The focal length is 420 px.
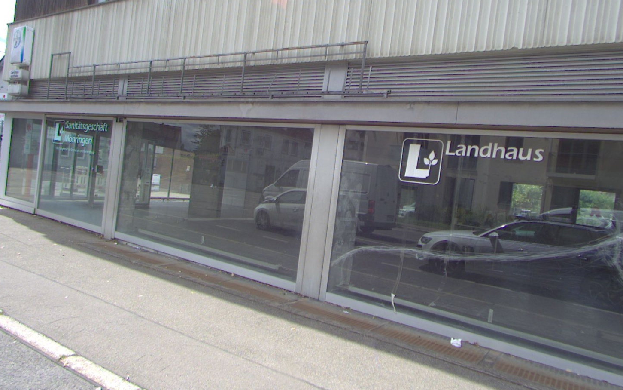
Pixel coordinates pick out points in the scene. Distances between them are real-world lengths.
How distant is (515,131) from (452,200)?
19.2 ft

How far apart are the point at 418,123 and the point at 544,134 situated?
4.18 feet

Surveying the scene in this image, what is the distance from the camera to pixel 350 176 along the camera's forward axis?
579cm

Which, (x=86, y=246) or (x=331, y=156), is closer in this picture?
(x=331, y=156)

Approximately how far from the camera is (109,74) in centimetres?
849

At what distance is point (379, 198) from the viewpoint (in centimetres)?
1786

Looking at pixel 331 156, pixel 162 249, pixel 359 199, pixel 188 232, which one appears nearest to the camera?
pixel 331 156

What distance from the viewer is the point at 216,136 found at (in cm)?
1334

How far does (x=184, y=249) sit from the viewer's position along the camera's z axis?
24.0ft

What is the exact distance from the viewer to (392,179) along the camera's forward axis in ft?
58.3

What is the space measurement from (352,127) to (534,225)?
10879mm

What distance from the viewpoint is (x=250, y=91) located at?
6.51 meters

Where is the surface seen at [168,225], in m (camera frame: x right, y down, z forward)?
(-3.53, 0.72, 10.60)

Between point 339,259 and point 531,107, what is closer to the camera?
point 531,107

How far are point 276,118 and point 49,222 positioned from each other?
6.86 meters

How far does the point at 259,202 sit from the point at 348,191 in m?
7.38

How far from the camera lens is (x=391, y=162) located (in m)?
17.8

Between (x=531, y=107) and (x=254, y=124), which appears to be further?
(x=254, y=124)

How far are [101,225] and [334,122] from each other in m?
5.77

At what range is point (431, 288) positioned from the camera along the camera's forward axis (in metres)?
6.68

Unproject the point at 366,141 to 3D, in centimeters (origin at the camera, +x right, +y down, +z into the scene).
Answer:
(81, -75, 612)

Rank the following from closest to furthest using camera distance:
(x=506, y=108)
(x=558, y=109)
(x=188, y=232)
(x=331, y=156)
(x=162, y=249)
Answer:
(x=558, y=109), (x=506, y=108), (x=331, y=156), (x=162, y=249), (x=188, y=232)

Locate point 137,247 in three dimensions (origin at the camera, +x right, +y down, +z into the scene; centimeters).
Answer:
(-322, 93, 796)
